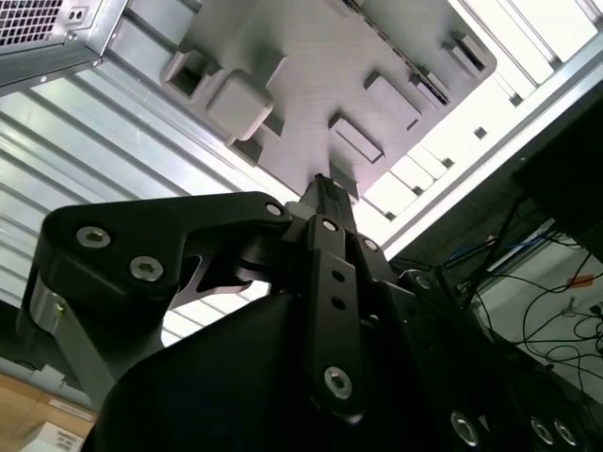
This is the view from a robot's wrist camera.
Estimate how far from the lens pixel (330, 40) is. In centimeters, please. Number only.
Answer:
31
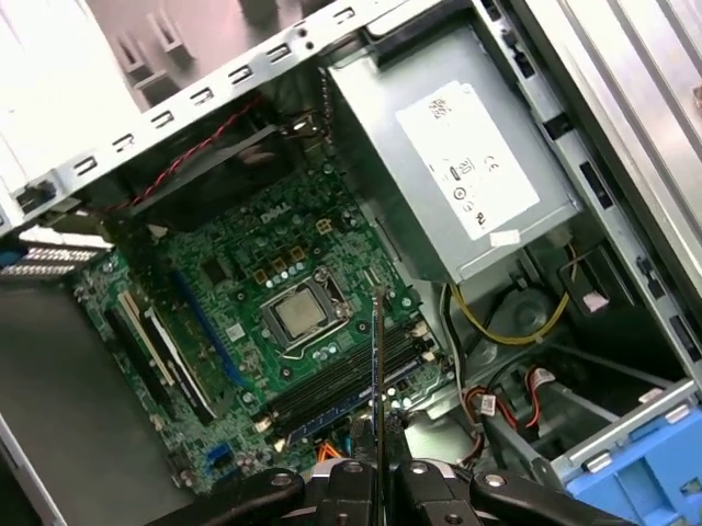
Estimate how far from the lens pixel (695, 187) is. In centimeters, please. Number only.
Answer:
39
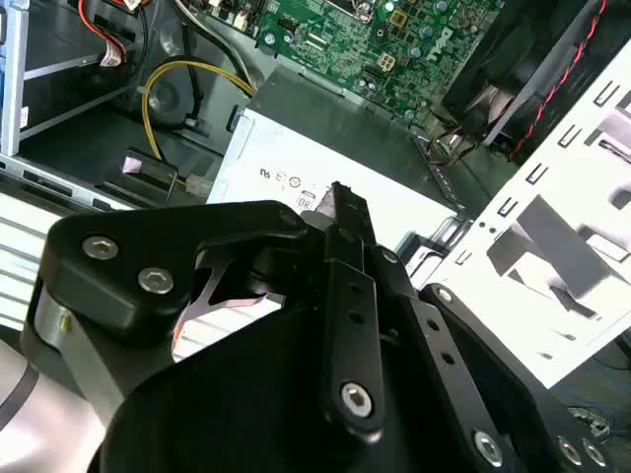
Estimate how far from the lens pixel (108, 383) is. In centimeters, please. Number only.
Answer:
7
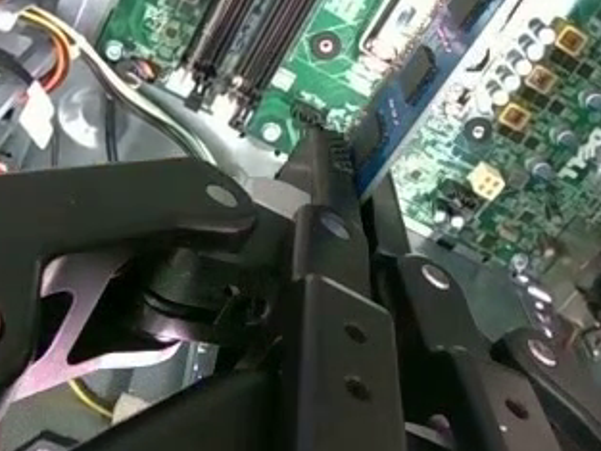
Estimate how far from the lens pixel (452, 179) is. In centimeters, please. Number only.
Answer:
34
